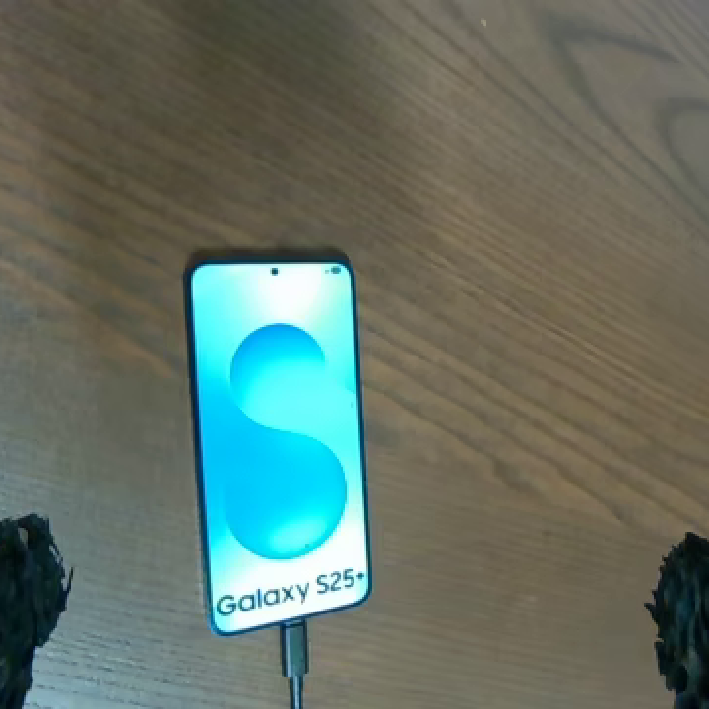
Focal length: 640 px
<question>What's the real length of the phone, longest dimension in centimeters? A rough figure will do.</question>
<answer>16 centimetres</answer>
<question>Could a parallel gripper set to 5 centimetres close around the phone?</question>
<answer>no</answer>
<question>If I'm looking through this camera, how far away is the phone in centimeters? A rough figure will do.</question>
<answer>27 centimetres</answer>
